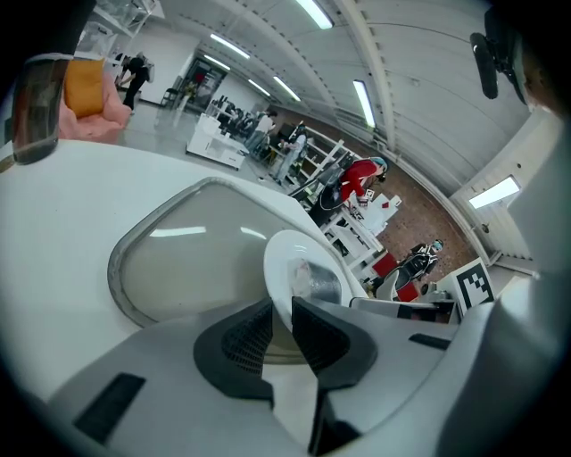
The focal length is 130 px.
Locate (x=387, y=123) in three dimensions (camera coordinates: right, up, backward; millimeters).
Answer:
(2145, 2194, -1964)

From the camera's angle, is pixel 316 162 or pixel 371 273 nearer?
pixel 371 273

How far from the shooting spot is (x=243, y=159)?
2.262 metres

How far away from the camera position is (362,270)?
9.033 ft

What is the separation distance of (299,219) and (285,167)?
3.237m

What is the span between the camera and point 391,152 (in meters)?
2.595

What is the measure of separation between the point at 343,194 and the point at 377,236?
2.650 metres

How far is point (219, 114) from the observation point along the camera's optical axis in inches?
138.79

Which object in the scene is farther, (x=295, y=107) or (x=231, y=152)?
(x=295, y=107)

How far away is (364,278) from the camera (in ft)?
8.389

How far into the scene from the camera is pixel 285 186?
3531 mm

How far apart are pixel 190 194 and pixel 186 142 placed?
2.839 meters

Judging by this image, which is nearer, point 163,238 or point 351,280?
point 163,238

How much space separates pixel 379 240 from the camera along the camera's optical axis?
3016 mm

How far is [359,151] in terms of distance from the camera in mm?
3322

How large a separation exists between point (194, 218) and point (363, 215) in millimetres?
1601

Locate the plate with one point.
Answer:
(278, 263)

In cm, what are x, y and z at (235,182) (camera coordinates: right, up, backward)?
(-11.0, 10.4, -28.4)
